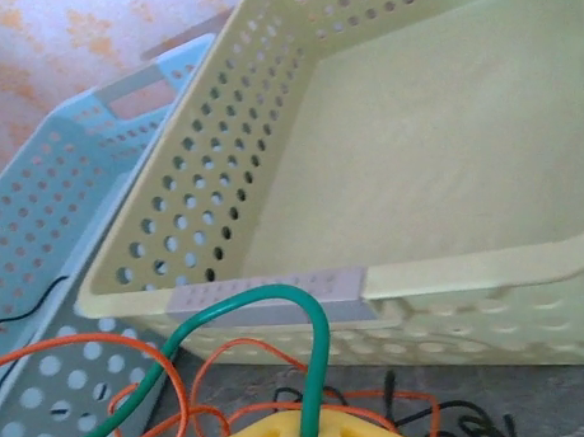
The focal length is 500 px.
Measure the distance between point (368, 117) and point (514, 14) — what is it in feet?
0.358

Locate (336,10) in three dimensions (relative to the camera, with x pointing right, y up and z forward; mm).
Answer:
(34, 154, 377)

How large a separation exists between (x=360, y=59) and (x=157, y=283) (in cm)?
23.2

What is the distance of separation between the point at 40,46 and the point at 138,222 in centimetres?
38.8

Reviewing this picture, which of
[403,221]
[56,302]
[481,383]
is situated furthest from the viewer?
[403,221]

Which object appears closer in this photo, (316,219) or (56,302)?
(56,302)

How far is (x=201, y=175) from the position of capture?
289mm

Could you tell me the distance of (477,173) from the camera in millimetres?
244

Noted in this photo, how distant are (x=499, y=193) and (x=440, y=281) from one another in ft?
0.411

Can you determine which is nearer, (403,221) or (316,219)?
(403,221)

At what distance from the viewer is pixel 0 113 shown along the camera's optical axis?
0.635 metres

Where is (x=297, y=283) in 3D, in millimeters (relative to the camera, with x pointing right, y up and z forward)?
(2, -20, 150)

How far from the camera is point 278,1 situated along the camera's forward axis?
1.237 ft

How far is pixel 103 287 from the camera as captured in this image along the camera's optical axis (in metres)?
0.225

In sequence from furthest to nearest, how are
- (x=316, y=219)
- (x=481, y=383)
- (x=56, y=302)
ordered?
(x=316, y=219) → (x=56, y=302) → (x=481, y=383)

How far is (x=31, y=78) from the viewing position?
57.4cm

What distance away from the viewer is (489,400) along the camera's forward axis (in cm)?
17.7

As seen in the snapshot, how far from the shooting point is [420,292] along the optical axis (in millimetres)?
125

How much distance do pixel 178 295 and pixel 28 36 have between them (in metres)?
0.472

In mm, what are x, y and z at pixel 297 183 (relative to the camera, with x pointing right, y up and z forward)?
(4, 22, 322)

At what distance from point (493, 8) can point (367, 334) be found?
25.4 cm

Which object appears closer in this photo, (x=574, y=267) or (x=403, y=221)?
(x=574, y=267)

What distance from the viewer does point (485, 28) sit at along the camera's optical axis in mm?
317
